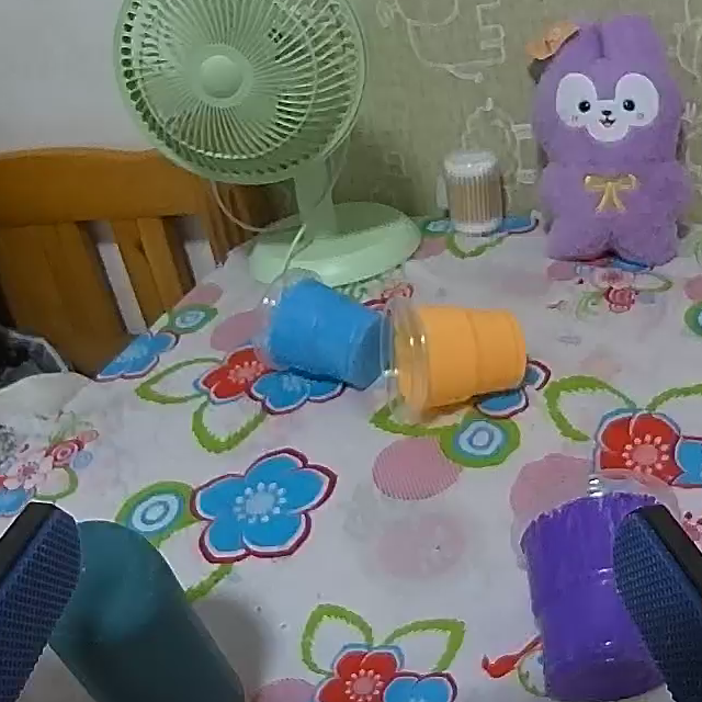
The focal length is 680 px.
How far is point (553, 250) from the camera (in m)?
0.597
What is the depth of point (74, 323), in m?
1.025
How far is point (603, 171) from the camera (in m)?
0.535
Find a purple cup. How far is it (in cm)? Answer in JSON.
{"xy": [597, 657], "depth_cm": 21.4}
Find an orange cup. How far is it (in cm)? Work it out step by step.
Location: (450, 355)
Endpoints: (458, 307), (460, 403)
Apparent span = √((460 - 458)² + (403 - 307)²) = 96 px
Actual span ≈ 5.9 cm
Depth = focal length × actual span / apparent span = 680 × 5.9 / 96 = 41.8 cm
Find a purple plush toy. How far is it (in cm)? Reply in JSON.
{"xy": [614, 187], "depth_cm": 53.4}
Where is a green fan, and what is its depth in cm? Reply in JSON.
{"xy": [242, 58], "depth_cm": 48.7}
